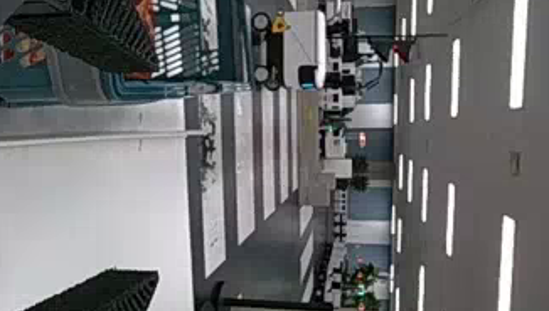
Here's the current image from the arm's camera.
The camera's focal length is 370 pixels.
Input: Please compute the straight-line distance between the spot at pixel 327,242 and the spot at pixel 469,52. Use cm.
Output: 896.8 centimetres
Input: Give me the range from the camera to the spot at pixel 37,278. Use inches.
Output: 14.3 inches
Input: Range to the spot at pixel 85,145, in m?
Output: 0.428 metres
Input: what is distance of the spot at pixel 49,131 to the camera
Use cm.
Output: 38.1 centimetres
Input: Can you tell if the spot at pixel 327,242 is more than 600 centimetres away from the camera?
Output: yes
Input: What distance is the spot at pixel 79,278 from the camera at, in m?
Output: 0.415 metres
